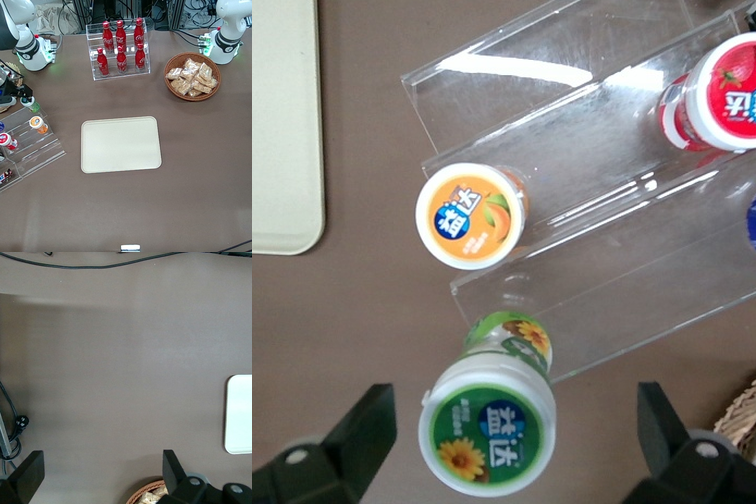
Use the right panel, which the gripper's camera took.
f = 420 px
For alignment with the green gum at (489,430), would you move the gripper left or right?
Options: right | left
left

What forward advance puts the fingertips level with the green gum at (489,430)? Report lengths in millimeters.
5 mm

